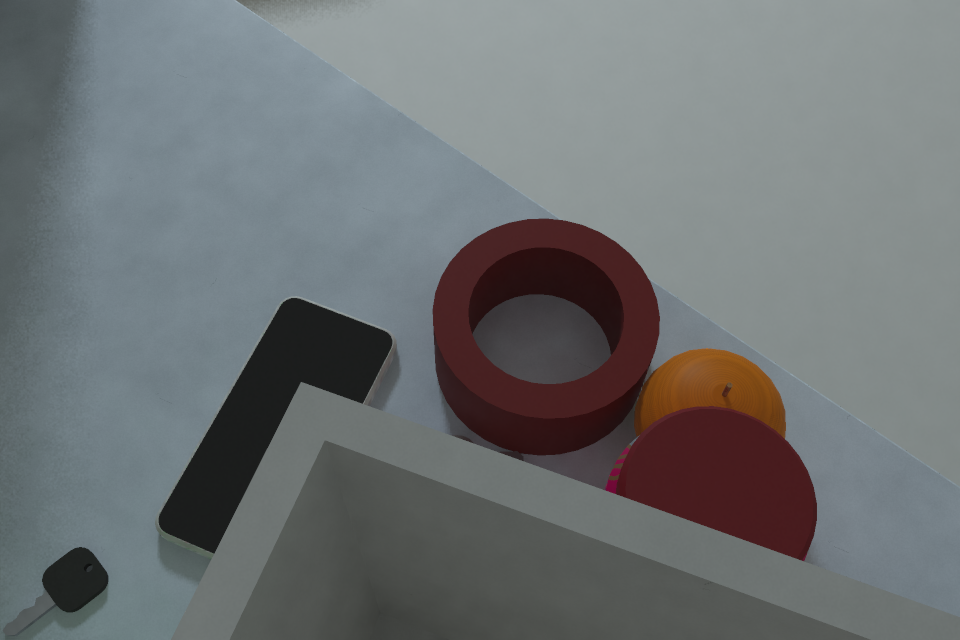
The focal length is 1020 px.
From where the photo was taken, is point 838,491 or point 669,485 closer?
point 669,485

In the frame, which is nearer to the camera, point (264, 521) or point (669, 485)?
point (264, 521)

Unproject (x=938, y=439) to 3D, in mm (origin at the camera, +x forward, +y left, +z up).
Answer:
(1383, -622, -162)

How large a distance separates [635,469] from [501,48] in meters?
1.43

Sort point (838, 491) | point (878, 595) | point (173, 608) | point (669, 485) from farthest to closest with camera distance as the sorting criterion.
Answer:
1. point (838, 491)
2. point (173, 608)
3. point (669, 485)
4. point (878, 595)

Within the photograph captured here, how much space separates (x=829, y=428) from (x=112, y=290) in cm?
38.7

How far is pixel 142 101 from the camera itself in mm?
616

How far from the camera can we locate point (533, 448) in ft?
1.66

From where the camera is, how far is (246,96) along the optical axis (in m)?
0.62

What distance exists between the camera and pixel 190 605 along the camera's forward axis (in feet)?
0.85

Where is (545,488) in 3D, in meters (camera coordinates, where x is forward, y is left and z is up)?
(0.275, -0.018, -0.046)

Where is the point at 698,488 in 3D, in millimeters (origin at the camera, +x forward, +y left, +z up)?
(367, -79, -61)

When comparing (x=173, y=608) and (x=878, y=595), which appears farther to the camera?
(x=173, y=608)

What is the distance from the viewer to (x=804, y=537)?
359 millimetres

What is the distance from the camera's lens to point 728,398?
1.503 feet

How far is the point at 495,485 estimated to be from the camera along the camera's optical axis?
10.85 inches

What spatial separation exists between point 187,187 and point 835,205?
3.980ft

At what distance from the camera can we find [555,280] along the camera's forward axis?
1.779 ft

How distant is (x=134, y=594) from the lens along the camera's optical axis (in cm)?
47.7

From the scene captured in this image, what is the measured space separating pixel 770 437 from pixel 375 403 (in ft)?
0.72

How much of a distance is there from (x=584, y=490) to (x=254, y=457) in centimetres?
26.7

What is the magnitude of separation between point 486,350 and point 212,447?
0.15 m

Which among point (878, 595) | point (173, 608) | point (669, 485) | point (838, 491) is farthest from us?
point (838, 491)
